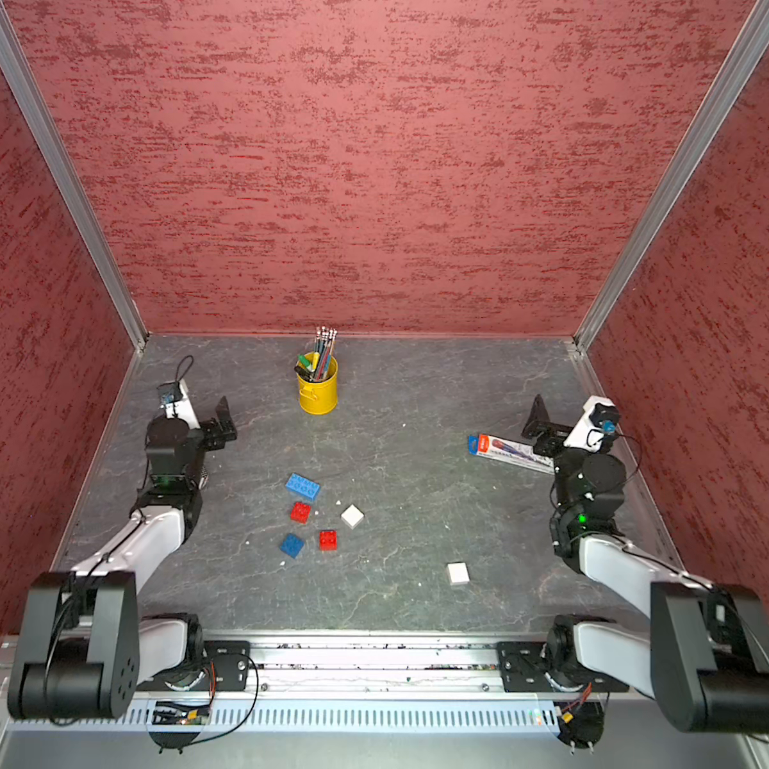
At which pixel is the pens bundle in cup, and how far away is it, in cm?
(314, 367), 101.8 cm
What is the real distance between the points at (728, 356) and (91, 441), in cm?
127.6
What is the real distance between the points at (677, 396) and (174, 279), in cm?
113.1
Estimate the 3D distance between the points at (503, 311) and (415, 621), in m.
0.769
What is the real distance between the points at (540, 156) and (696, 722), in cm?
88.4
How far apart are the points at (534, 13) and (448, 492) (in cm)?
84.1
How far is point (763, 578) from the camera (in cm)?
74.0
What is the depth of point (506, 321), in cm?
122.5
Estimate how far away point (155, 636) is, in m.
0.571
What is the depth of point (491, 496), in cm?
95.1
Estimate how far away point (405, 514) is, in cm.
92.8
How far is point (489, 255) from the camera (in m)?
1.064
